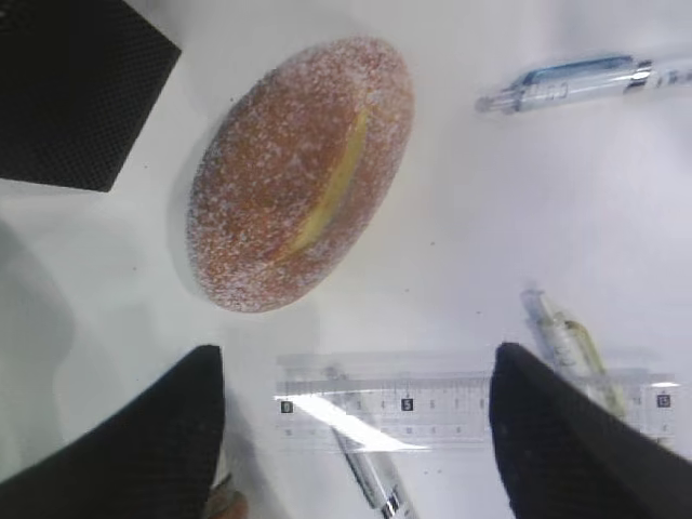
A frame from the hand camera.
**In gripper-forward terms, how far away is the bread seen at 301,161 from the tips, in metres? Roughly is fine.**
0.06

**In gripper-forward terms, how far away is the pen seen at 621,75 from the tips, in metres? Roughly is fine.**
0.12

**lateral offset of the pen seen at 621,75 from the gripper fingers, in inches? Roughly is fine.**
4 right

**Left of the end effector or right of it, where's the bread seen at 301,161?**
left

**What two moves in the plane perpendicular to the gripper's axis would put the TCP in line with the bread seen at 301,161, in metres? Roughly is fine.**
0.02 left, 0.04 up

